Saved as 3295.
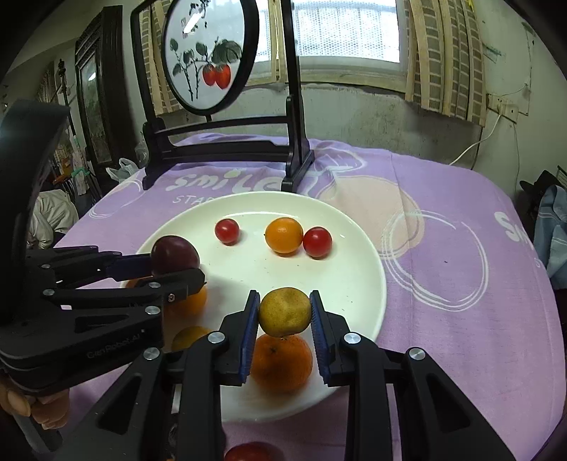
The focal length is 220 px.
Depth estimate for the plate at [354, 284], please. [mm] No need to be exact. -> around 188 mm
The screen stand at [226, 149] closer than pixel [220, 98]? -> no
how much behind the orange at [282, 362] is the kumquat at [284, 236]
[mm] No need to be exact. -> around 95 mm
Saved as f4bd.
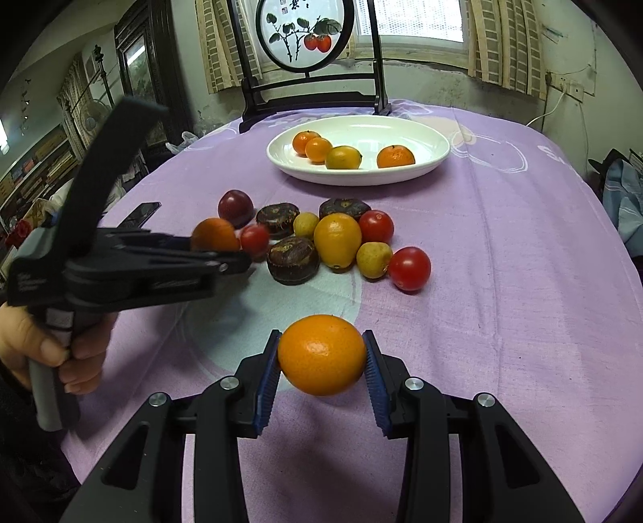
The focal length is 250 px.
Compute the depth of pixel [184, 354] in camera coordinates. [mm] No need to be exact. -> around 158 mm
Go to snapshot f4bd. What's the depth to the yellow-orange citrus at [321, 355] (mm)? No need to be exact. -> around 92 mm
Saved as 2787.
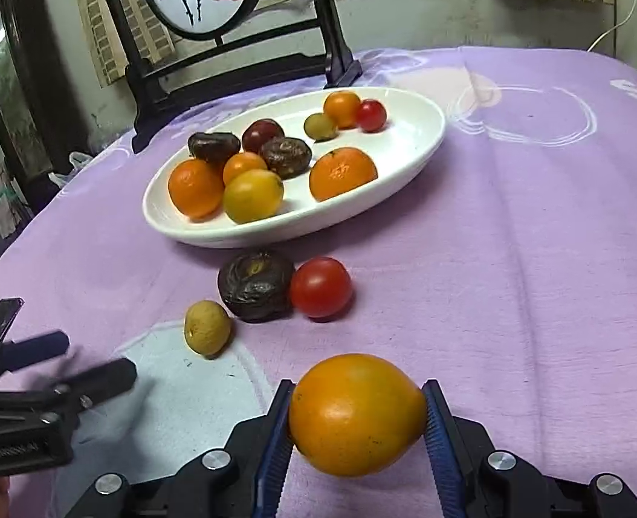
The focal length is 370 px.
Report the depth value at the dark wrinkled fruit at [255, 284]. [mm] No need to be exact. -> around 190 mm
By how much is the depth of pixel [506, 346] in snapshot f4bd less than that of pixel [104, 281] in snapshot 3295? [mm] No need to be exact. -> 91 mm
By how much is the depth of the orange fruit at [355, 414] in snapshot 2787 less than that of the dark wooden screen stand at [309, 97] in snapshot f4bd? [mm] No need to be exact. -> 391 mm
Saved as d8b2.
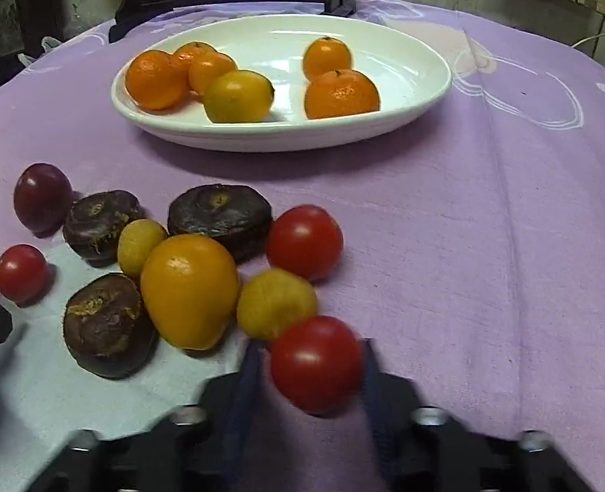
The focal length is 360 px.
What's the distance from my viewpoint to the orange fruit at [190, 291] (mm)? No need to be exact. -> around 110 mm
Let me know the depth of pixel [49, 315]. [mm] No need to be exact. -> around 135 mm
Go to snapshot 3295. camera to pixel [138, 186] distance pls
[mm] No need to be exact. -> around 415 mm
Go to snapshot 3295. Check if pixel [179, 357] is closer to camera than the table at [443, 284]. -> yes
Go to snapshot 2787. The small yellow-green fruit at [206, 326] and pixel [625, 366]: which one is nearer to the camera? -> pixel [625, 366]
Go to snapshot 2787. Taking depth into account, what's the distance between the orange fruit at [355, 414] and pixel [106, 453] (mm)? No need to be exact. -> around 154 mm
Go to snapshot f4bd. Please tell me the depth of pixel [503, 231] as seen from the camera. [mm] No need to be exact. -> around 192 mm
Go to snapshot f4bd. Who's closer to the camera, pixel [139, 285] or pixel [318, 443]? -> pixel [139, 285]
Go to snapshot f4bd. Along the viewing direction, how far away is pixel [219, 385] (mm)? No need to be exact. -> around 71 mm
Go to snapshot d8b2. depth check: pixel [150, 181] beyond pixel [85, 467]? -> yes
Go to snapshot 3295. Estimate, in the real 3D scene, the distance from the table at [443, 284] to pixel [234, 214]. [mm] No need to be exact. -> around 257 mm
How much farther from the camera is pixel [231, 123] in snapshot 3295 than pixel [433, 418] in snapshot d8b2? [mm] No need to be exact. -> 258 mm
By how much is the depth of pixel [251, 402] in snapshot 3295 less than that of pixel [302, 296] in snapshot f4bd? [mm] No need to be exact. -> 64 mm
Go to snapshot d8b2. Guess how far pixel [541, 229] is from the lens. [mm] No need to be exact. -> around 160 mm
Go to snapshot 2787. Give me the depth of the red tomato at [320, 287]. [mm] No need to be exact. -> around 176 mm
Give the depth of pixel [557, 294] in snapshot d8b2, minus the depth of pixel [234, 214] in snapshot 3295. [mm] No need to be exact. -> -137 mm
